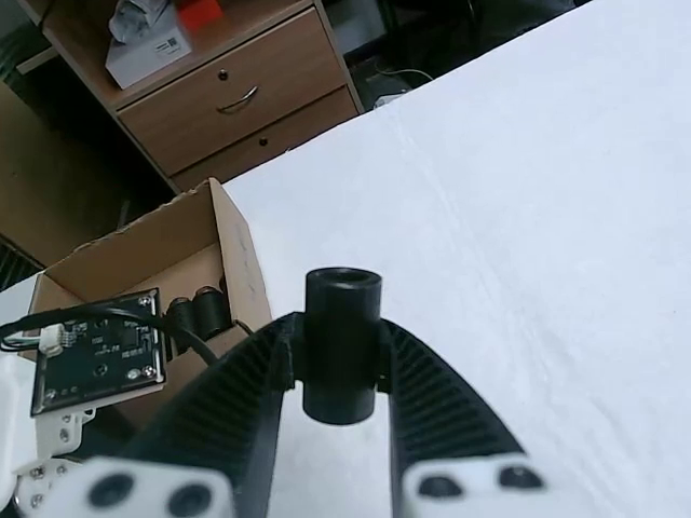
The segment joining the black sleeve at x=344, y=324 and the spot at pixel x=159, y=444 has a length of 5.7 cm.
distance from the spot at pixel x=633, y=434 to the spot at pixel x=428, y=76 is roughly 127.0 cm
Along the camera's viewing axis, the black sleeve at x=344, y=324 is 12.9 cm out.
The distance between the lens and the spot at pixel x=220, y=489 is 7.3 cm.
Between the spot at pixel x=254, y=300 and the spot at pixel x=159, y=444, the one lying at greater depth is the spot at pixel x=254, y=300.
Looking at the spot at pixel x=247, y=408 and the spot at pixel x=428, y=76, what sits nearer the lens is the spot at pixel x=247, y=408.
